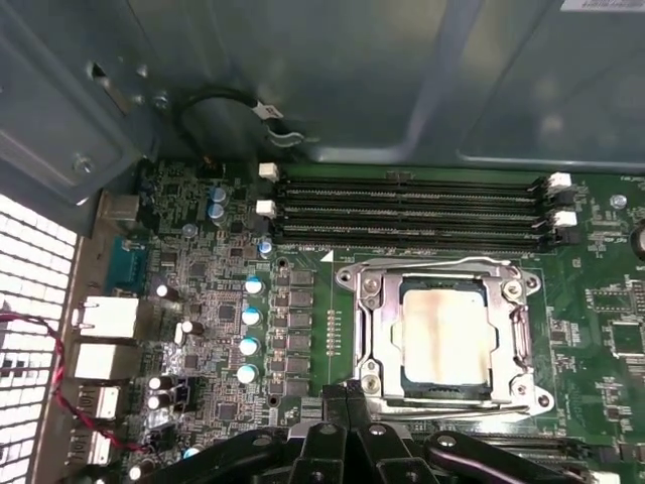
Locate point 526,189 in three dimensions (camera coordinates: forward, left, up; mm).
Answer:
(211, -110, 30)

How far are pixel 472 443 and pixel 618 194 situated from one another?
181 mm

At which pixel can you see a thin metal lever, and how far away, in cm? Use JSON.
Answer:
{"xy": [473, 414], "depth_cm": 18.1}

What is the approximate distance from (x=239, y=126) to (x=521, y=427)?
7.49 inches

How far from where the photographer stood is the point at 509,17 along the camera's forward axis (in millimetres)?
126

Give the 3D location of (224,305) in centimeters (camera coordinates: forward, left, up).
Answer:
(19.7, 4.7, -2.9)

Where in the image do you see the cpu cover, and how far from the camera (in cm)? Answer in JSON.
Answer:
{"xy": [375, 324], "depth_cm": 19.0}

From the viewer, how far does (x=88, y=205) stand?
17.5 centimetres

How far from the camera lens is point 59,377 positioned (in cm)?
15.9

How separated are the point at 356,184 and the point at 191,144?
85 millimetres

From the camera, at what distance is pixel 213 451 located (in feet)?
0.323

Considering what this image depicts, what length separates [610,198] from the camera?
214 mm

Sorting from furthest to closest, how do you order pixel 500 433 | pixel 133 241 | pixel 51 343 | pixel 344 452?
1. pixel 133 241
2. pixel 500 433
3. pixel 51 343
4. pixel 344 452

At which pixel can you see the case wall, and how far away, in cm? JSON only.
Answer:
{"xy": [334, 82], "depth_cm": 16.2}

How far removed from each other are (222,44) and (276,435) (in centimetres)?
13.2

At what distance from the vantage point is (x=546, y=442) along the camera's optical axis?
0.179 m

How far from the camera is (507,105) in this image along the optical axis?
169 millimetres

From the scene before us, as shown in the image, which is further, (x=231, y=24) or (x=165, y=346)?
(x=165, y=346)

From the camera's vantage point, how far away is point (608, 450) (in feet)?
0.536

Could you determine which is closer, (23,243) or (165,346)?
(23,243)
